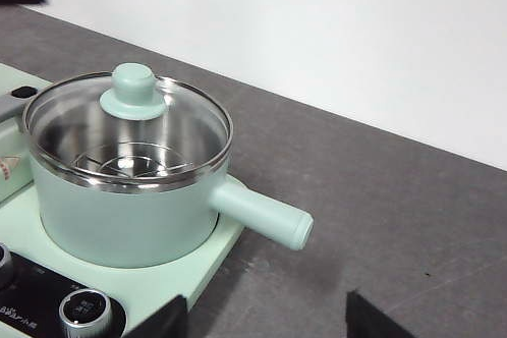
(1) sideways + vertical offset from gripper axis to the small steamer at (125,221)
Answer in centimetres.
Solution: 10.3 centimetres left, 6.4 centimetres down
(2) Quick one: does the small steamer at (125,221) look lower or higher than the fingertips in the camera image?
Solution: higher
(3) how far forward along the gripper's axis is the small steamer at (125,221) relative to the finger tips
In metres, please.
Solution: 0.203 metres
